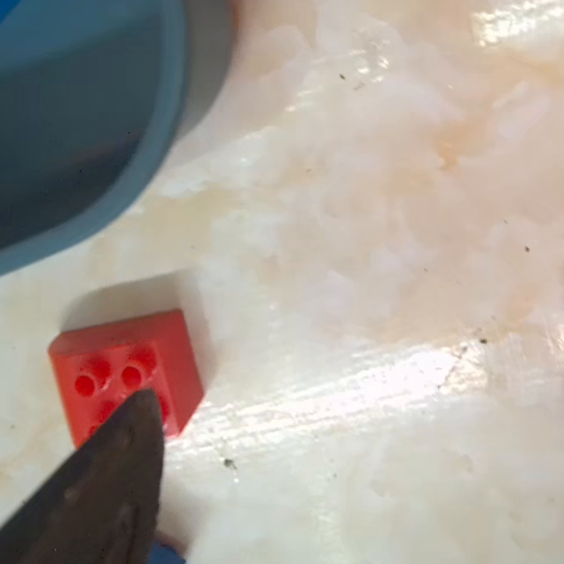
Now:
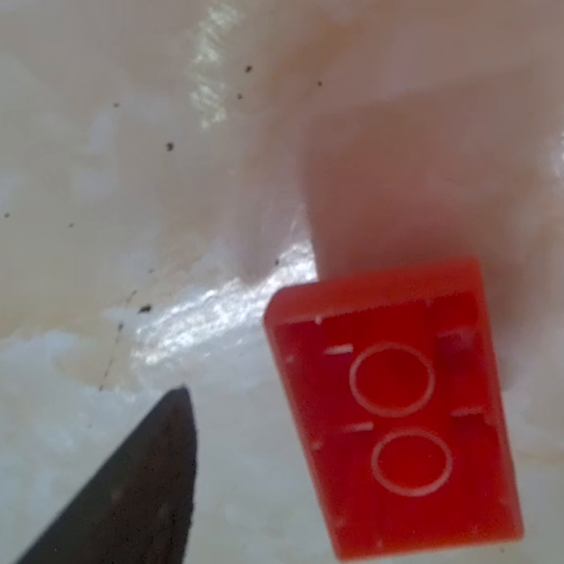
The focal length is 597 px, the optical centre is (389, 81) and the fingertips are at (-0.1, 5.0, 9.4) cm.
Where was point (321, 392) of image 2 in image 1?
out of view
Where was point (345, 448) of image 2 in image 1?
out of view
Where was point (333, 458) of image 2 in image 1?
out of view
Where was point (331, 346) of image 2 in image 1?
out of view
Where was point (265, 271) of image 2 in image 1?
[560, 332]
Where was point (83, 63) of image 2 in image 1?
[496, 198]
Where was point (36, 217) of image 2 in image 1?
[441, 274]
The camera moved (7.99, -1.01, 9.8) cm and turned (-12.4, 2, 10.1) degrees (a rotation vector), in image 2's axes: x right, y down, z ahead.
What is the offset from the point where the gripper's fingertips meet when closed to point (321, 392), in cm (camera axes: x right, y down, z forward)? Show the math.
Same point in image 1: out of view, so can't triangulate
Estimated depth: about 9.2 cm
Right of the camera: about -1.1 cm
Down from the camera: about 4.5 cm
From the fingertips = (right, down, depth) - fingertips = (-1.1, 4.5, 9.2) - (-0.1, 5.0, 9.4) = (-1.0, -0.5, -0.2) cm
Is that point where the fingertips would close? yes
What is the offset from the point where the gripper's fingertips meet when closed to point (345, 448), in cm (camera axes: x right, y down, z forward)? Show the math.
Same point in image 1: out of view, so can't triangulate
Estimated depth: about 9.6 cm
Right of the camera: about -0.7 cm
Down from the camera: about 5.5 cm
From the fingertips = (right, down, depth) - fingertips = (-0.7, 5.5, 9.6) - (-0.1, 5.0, 9.4) = (-0.6, 0.5, 0.2) cm
Is that point where the fingertips would close? yes
